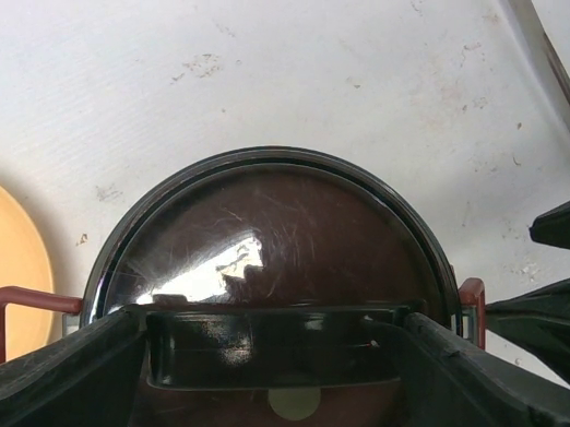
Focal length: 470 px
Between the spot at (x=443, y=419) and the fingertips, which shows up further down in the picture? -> The spot at (x=443, y=419).
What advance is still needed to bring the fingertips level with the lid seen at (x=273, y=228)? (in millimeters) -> 41 millimeters.
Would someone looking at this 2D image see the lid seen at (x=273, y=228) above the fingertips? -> Yes.
